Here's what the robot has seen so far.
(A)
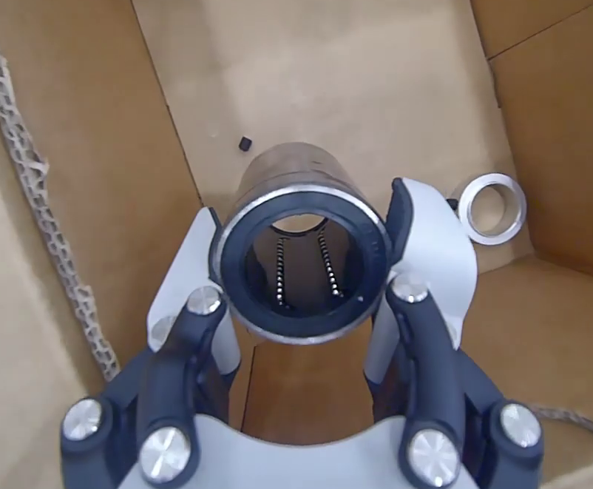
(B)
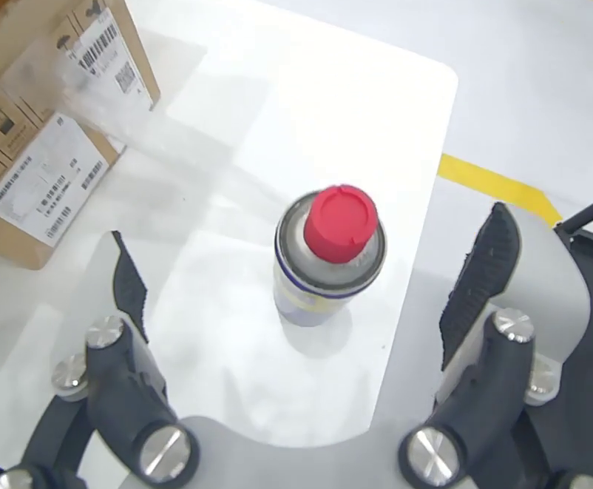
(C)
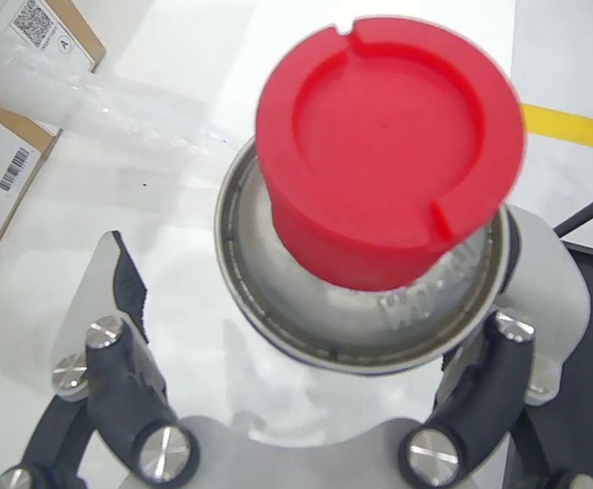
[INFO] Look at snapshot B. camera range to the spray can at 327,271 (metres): 0.190
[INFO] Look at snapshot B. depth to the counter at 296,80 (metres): 0.431
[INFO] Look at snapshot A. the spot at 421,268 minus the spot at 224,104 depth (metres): -0.135
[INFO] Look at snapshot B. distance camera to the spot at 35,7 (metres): 0.183
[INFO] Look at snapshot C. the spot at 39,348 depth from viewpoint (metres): 0.235
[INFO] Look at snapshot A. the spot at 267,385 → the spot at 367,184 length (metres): 0.141
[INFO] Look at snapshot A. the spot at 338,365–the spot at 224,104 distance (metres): 0.177
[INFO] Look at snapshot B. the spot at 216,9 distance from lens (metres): 0.466
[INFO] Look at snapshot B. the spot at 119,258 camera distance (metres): 0.105
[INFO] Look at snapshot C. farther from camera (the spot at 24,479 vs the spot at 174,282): spot at 174,282
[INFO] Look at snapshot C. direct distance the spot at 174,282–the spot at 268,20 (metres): 0.233
